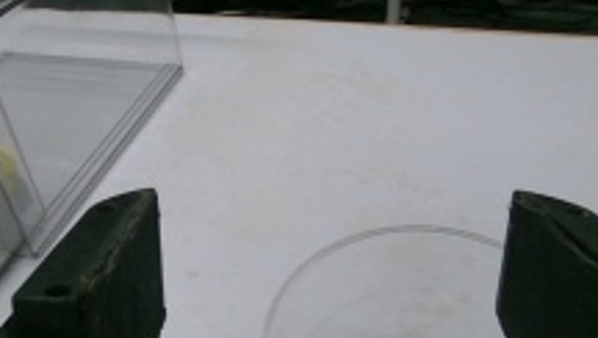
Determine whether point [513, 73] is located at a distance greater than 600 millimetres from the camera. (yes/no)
no

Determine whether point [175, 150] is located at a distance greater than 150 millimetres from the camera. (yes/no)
yes

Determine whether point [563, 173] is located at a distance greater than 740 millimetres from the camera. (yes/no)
no

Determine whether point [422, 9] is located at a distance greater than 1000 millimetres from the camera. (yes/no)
yes

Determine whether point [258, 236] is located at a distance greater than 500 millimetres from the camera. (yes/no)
no

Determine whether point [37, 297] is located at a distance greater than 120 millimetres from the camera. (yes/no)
no

